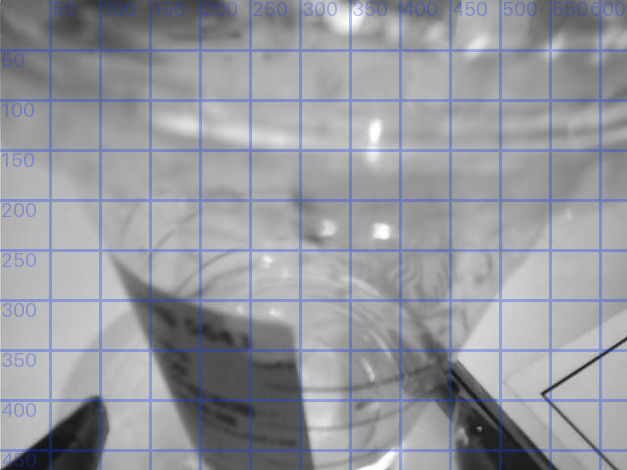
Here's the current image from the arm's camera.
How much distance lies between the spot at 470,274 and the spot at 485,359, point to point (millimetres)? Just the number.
42
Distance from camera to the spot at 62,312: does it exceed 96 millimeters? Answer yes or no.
Yes.
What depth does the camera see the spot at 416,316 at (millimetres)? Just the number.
174
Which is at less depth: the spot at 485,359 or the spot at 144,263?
spot at 485,359
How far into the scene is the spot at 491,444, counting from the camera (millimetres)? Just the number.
78
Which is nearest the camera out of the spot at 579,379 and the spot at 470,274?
spot at 579,379
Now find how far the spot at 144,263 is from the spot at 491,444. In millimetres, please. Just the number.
166
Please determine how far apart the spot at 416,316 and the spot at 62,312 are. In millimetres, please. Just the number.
139
